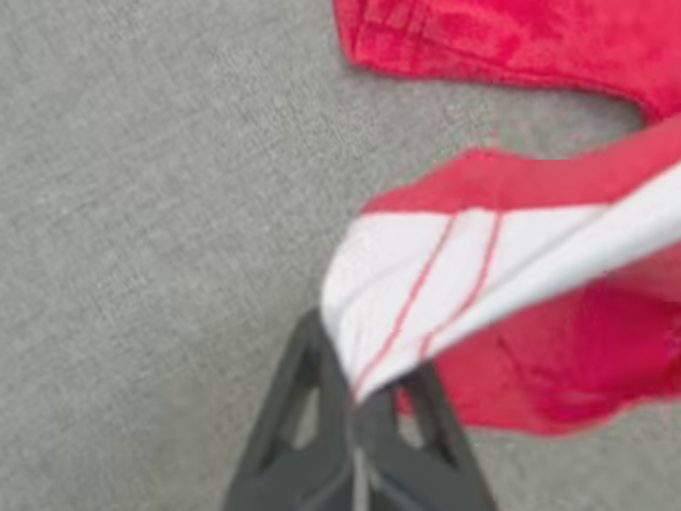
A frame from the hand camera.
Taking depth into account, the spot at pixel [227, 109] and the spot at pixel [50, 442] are 11 centimetres apart.
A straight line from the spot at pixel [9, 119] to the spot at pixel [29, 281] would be 5 centimetres long.
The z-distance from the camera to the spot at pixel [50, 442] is 24 centimetres.
